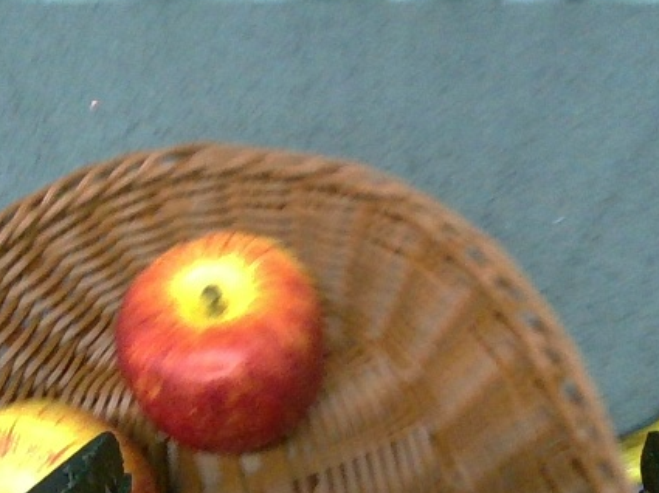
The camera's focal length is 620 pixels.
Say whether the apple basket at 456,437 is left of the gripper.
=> nope
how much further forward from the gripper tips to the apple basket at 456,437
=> 3.8 inches
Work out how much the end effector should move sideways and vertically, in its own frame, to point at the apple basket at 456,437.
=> right by 1.7 inches, then down by 3.4 inches
